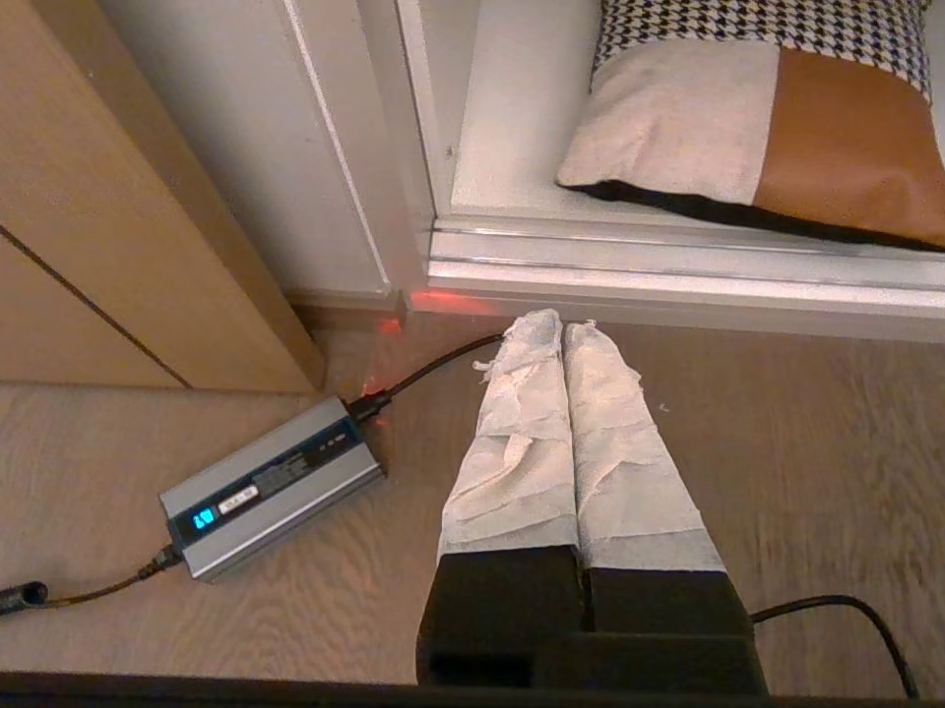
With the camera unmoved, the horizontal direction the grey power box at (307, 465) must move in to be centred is right.
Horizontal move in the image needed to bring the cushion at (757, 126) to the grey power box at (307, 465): left.
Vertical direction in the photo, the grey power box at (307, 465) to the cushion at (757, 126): up.
